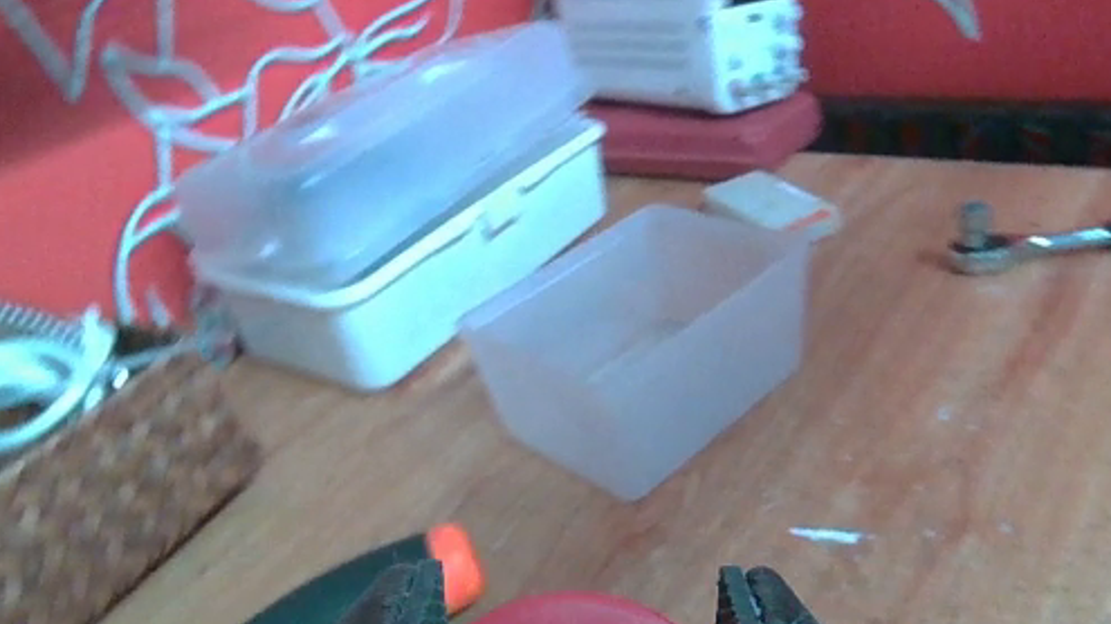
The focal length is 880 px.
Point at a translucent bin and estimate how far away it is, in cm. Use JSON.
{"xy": [577, 389], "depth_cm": 36.3}
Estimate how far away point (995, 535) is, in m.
0.334
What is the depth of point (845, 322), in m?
0.481
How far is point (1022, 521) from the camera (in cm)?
33.7
